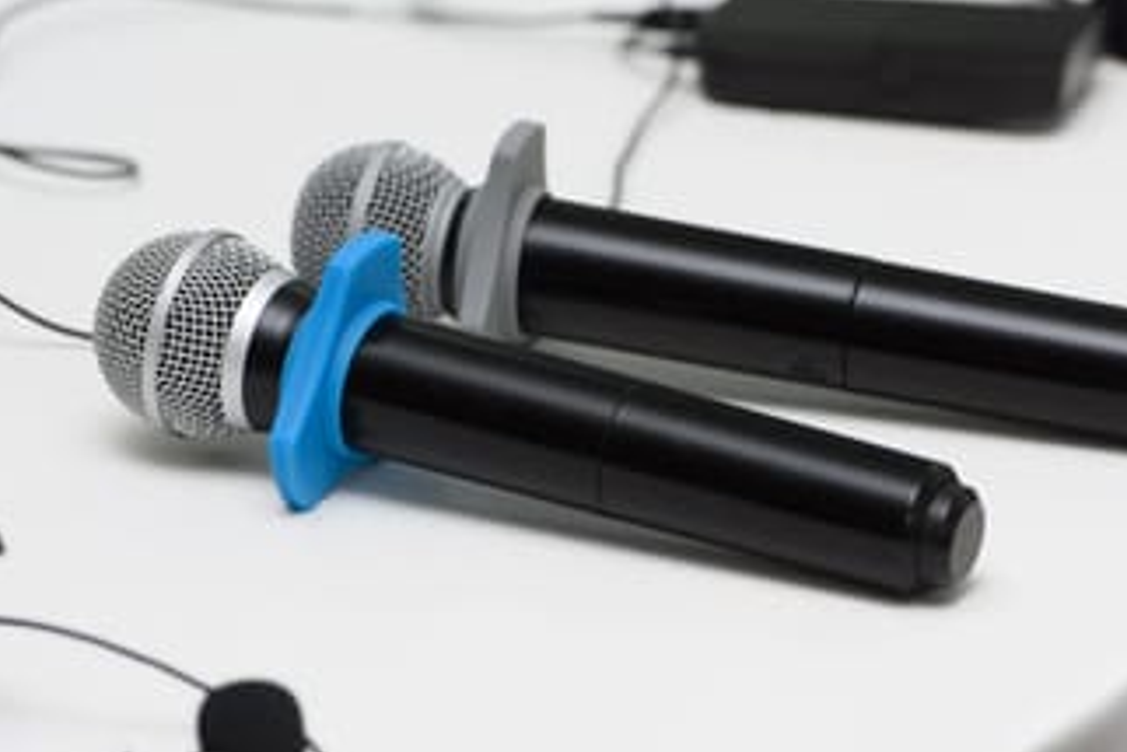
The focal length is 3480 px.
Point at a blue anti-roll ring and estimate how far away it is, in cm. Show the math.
Position in the image: (330, 365)
Opposite edges: (288, 505), (372, 232)
Size in the image = √((372 − 288)² + (505 − 232)²) = 286 px
Real size ≈ 6.9 cm
Distance from the camera = focal length × real size / size in the image = 3480 × 6.9 / 286 = 84.0 cm
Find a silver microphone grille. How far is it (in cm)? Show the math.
Position in the image: (176, 327)
Opposite edges: (155, 421), (197, 232)
Size in the image = √((197 − 155)² + (421 − 232)²) = 194 px
Real size ≈ 4.7 cm
Distance from the camera = focal length × real size / size in the image = 3480 × 4.7 / 194 = 84.3 cm
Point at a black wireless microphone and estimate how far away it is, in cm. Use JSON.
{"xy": [757, 302], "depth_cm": 86.6}
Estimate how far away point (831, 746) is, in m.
0.76
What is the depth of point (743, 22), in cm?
103.8
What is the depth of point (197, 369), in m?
0.84
